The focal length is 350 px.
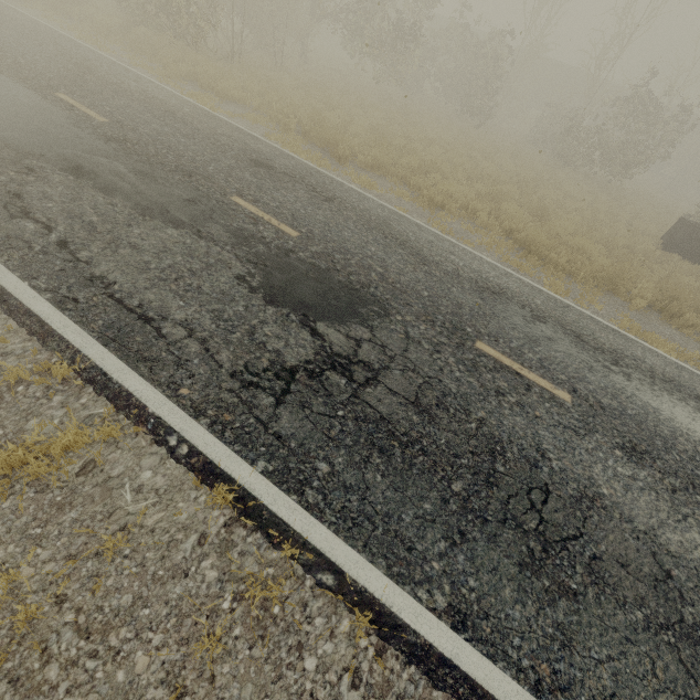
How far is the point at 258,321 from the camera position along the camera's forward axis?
441 centimetres

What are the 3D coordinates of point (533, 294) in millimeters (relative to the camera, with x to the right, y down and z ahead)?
(3871, -1175, 7427)

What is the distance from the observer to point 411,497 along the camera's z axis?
11.0 feet

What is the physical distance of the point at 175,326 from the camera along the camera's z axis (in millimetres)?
4017

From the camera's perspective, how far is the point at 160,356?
3.71 meters

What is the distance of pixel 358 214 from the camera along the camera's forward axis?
764 cm

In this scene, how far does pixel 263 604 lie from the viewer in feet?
8.58

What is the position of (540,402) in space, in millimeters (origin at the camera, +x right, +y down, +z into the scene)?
(2591, 711, 4799)

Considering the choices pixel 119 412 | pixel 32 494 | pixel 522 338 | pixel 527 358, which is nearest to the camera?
pixel 32 494

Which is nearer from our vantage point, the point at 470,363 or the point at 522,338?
the point at 470,363

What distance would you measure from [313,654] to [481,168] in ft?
53.8

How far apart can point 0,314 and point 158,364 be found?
175 centimetres

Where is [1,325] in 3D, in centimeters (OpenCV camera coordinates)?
(-354, -25, 359)

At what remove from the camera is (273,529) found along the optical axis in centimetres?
293

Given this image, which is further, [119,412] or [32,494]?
[119,412]

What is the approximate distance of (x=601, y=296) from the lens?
9003 millimetres

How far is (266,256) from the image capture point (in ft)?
17.8

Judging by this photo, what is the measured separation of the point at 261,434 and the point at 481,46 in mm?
26816

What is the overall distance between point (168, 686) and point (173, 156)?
313 inches

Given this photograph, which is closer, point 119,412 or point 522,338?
point 119,412

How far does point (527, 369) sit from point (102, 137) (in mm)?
8596

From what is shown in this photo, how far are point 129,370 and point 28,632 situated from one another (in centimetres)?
204

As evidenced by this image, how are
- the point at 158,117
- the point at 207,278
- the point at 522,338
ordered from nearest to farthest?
the point at 207,278
the point at 522,338
the point at 158,117
